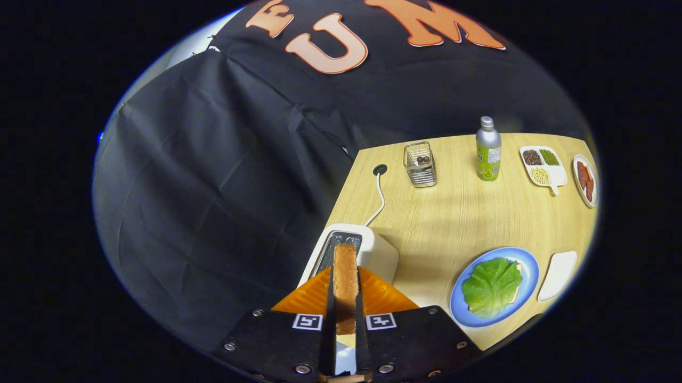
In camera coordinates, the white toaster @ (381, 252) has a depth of 0.287 metres.
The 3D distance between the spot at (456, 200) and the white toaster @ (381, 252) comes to 0.267 metres.
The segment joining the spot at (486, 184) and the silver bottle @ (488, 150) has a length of 0.131 metres.
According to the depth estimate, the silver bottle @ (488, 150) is 0.268 metres from the camera.
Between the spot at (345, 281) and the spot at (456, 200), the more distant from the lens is the spot at (456, 200).
